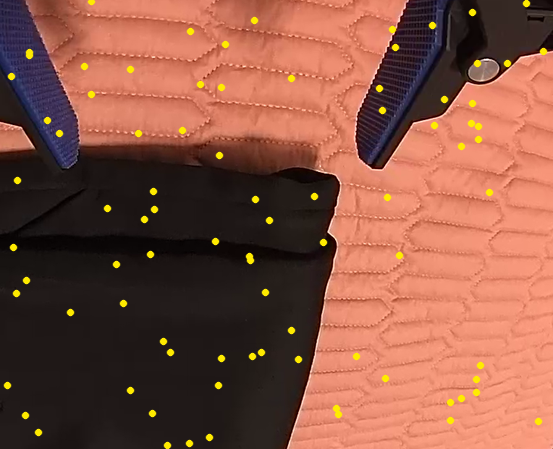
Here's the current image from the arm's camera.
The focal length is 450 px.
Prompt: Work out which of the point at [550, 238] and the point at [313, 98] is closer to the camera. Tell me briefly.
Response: The point at [313, 98] is nearer.

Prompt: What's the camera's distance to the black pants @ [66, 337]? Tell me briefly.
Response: That's 8.0 inches.

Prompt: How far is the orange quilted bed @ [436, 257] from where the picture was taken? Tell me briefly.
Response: The orange quilted bed @ [436, 257] sits about 11.0 inches away.

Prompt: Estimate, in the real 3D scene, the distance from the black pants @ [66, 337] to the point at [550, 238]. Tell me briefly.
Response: Approximately 13.2 inches.

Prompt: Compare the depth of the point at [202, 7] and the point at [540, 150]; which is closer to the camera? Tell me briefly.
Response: The point at [202, 7], by the look of it.

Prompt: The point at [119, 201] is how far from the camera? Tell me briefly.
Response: About 7.5 inches.

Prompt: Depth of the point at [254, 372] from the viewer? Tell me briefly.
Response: It's about 9.1 inches away.

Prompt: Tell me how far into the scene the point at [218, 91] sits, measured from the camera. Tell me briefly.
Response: Maybe 8.0 inches.

